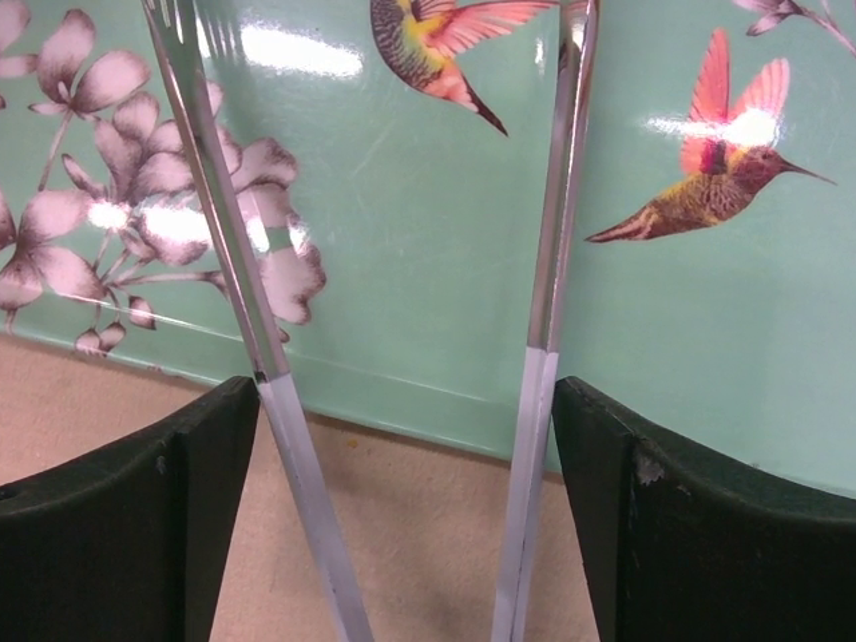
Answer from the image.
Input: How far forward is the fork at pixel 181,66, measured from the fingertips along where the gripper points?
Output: The fork at pixel 181,66: 79 mm.
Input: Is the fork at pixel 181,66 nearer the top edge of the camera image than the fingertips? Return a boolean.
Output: True.
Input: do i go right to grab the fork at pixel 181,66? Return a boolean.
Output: false
